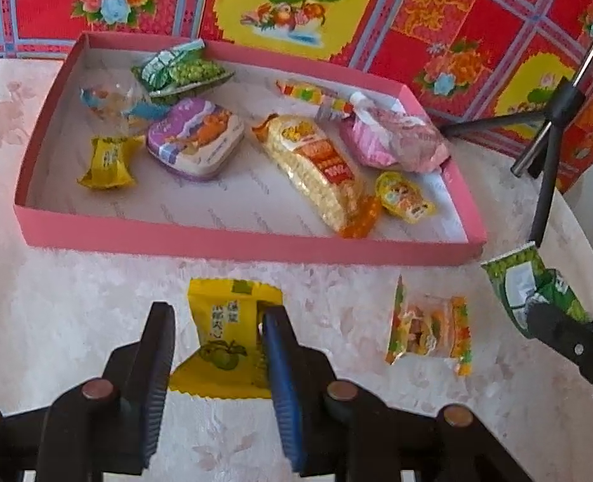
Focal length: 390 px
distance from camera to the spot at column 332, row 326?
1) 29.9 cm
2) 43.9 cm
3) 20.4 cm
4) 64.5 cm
3

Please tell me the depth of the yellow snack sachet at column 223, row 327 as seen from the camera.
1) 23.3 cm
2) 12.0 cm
2

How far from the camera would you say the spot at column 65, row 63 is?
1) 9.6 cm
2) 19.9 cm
2

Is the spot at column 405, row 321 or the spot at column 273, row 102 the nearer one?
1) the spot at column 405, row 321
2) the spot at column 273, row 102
1

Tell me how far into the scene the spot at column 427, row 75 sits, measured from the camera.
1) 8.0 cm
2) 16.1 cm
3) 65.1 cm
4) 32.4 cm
4

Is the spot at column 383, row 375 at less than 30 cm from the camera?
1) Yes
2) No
1

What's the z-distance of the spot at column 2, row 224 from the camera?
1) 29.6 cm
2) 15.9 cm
2

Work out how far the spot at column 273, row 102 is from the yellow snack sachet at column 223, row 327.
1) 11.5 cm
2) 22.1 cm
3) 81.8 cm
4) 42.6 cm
2

